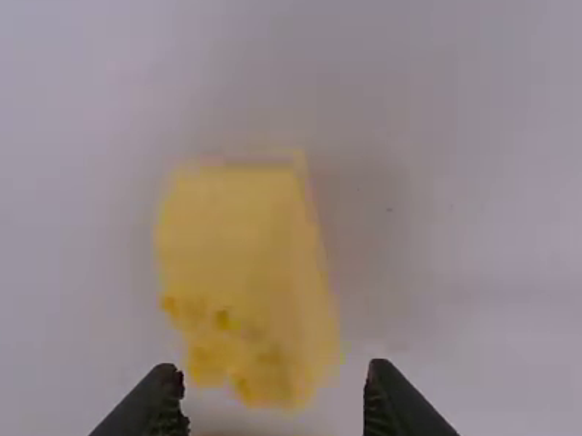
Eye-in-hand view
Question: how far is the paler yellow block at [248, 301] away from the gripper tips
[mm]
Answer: roughly 28 mm

